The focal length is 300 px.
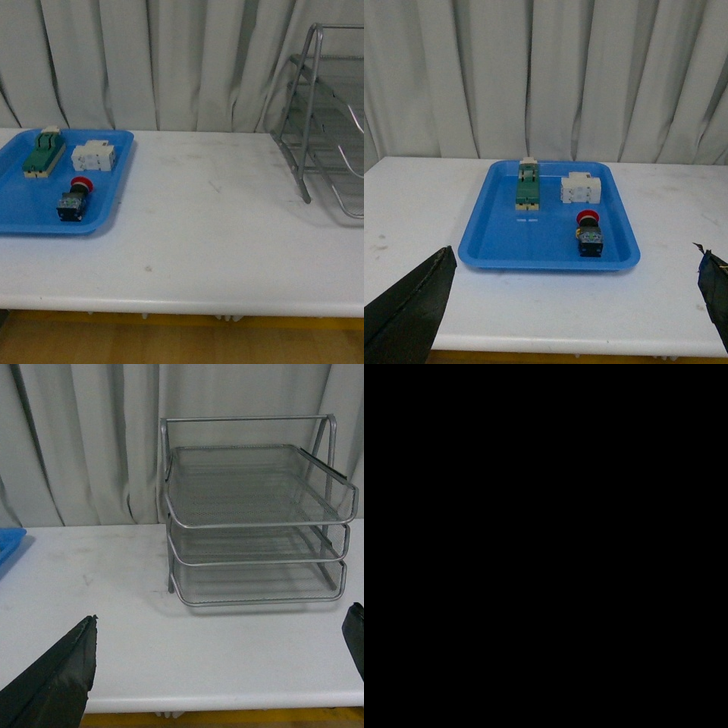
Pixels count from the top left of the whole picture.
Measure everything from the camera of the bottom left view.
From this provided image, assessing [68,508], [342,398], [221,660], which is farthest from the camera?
[68,508]

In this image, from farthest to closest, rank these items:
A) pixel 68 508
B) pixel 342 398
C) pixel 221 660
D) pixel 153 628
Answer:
pixel 68 508 → pixel 342 398 → pixel 153 628 → pixel 221 660

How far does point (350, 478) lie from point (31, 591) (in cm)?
71.8

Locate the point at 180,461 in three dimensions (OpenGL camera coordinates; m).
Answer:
(-0.003, 0.191, -0.683)

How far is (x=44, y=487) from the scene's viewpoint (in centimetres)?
69.5

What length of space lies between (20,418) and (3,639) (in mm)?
435

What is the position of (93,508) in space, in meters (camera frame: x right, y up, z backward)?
(-0.212, 0.088, -0.728)

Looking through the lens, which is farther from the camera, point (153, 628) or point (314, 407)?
point (314, 407)

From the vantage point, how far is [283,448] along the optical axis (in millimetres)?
665

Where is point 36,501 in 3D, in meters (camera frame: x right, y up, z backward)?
(-0.346, 0.105, -0.715)

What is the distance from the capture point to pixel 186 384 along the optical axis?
0.596 metres

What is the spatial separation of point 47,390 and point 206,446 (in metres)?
0.336

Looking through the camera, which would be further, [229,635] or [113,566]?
[113,566]

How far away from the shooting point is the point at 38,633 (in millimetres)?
458

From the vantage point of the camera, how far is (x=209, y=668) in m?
0.394

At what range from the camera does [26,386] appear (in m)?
0.580

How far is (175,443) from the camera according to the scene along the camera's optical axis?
661 mm

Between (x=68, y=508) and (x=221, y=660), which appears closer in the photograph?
(x=221, y=660)

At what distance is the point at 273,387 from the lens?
1.974 ft

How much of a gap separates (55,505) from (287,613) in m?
0.570

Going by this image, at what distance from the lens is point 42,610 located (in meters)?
0.499

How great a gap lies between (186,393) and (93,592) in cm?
42.8
